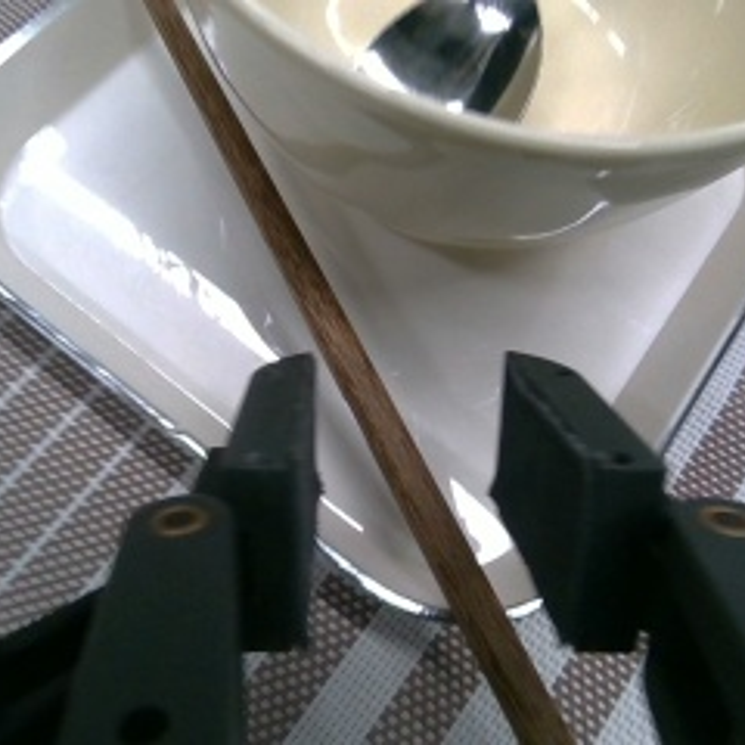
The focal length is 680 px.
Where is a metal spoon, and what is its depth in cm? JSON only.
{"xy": [454, 48], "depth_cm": 12.8}
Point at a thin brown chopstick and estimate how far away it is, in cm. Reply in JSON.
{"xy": [346, 358], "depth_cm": 10.6}
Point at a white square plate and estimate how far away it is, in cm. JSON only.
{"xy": [97, 234], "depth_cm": 14.4}
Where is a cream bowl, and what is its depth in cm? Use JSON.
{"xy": [560, 141], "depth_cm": 8.0}
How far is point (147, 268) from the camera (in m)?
0.14
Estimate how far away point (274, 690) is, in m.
0.12
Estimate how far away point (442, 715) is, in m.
0.12
